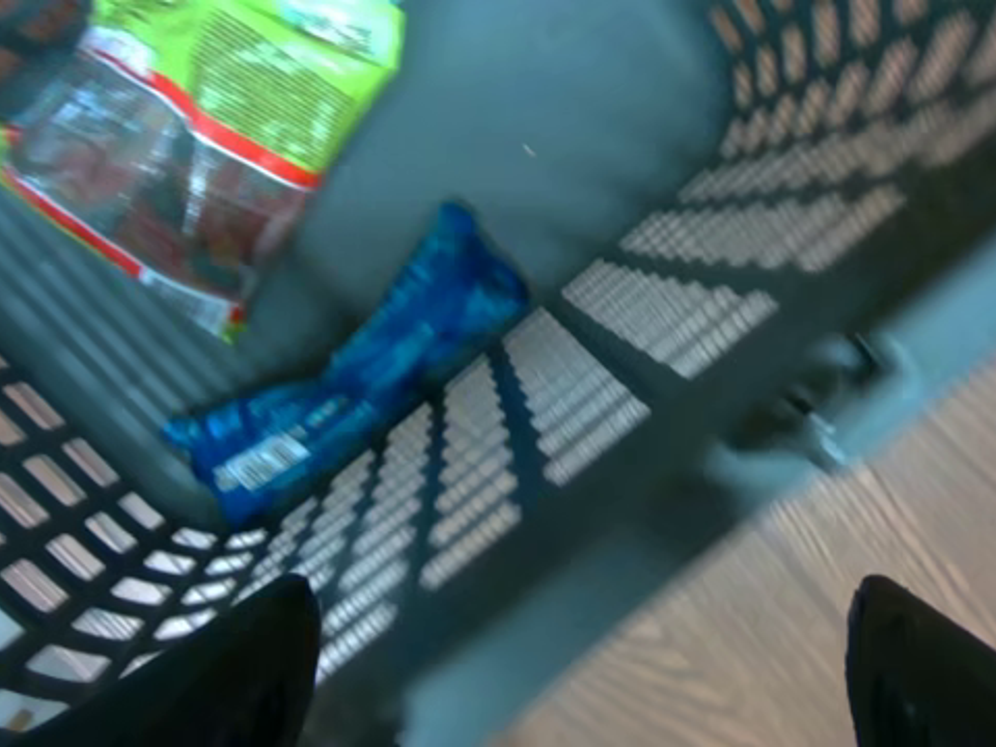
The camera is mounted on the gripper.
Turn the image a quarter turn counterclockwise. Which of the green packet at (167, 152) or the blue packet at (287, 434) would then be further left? The green packet.
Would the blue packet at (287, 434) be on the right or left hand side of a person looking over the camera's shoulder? Left.
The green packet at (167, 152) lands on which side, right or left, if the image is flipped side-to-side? Right.
